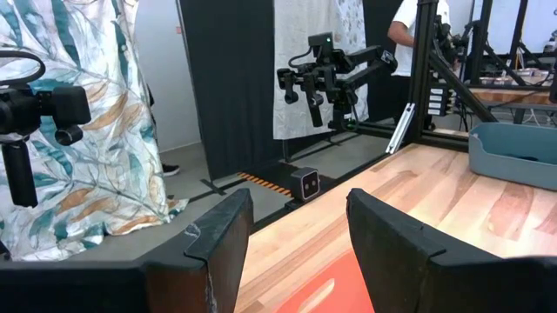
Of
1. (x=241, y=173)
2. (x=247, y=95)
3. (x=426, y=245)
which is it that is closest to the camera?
(x=426, y=245)

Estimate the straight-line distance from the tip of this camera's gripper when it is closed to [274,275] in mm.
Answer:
263

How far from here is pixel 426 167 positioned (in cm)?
60.8

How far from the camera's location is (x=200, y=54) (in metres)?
2.235

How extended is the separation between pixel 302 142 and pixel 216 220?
3.202 meters

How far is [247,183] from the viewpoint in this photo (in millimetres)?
2609

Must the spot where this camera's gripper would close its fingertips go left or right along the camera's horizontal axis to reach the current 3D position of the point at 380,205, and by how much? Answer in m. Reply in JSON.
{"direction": "right", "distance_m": 0.022}

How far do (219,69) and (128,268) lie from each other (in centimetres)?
247.8

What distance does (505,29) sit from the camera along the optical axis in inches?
84.56

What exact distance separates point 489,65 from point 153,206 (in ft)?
7.468

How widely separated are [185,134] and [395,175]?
2765 millimetres

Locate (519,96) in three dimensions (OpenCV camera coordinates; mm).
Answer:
(1222, -289, 1415)

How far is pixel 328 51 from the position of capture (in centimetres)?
82.6

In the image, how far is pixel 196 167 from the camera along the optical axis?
296.2cm

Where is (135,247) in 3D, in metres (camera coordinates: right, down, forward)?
(-0.848, 0.557, 1.678)

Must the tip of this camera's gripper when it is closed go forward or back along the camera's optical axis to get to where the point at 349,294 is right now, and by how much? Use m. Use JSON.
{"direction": "forward", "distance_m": 0.194}

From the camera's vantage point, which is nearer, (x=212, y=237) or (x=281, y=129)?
(x=212, y=237)

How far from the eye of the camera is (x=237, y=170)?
2.704m

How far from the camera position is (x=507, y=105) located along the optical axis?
1.459m

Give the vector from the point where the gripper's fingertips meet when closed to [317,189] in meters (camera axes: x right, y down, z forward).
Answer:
(0.060, 0.045, 0.396)

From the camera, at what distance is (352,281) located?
1.055 ft

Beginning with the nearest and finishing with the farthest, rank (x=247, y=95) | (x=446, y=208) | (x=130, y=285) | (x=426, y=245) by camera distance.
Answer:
(x=130, y=285)
(x=426, y=245)
(x=446, y=208)
(x=247, y=95)

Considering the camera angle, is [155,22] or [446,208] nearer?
[446,208]

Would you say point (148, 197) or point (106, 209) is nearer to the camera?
point (106, 209)

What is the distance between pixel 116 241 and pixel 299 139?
2071 millimetres

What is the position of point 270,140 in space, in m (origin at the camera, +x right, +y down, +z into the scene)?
(-0.073, -0.138, 2.865)

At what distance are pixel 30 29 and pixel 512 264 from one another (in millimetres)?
1716
